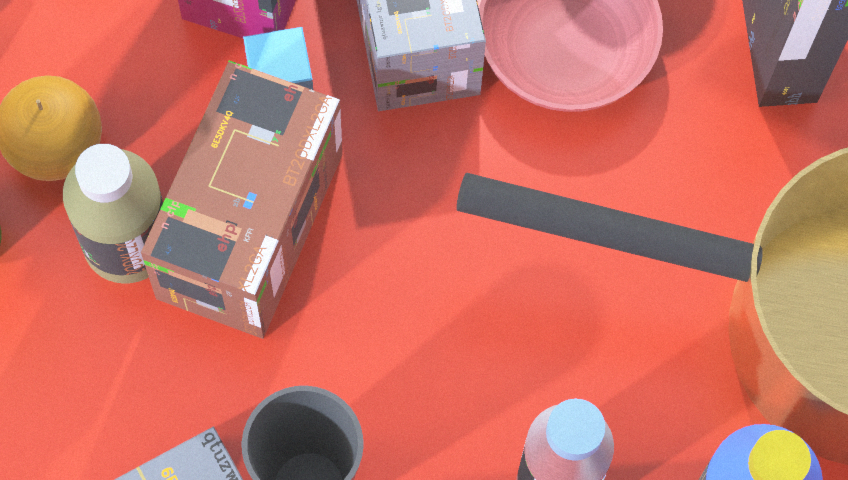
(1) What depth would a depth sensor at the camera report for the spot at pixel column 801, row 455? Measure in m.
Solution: Maybe 1.0 m.
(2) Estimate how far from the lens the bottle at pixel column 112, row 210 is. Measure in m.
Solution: Looks like 1.1 m.
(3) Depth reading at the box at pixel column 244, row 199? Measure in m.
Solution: Maybe 1.1 m.
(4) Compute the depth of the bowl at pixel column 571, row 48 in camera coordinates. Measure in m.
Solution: About 1.3 m.
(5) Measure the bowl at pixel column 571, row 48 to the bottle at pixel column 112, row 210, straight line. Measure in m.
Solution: It comes to 0.3 m.
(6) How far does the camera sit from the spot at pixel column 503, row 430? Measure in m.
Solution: Roughly 1.2 m.
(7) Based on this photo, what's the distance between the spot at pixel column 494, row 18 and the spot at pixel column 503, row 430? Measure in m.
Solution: ~0.3 m
